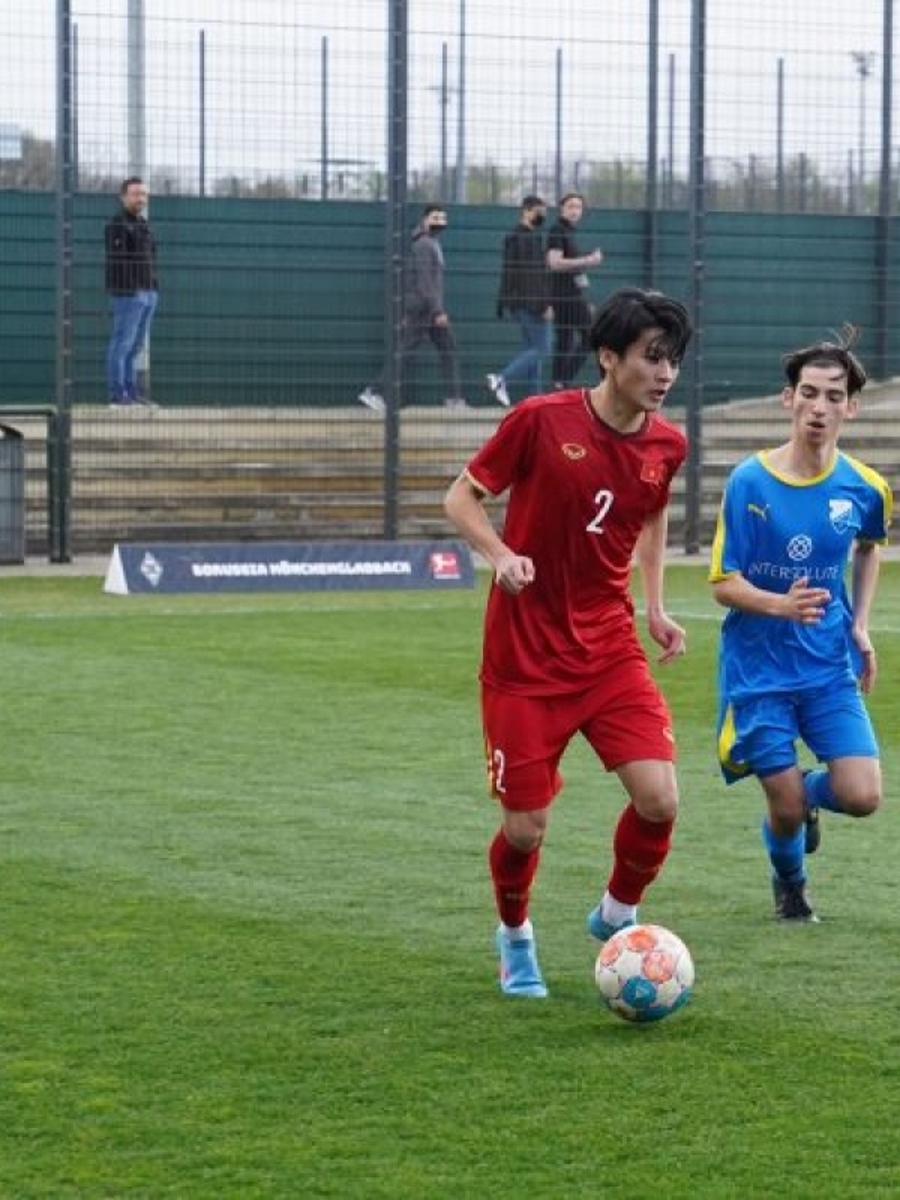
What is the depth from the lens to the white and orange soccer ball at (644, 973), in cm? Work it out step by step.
Opposite edges: (593, 973), (696, 973)
Actual size across the view ≈ 23.8 cm
Apparent size = 696 - 593 = 103 px
Focal length ≈ 2950 px
Distance = focal length × actual size / apparent size = 2950 × 23.8 / 103 = 681.7 cm
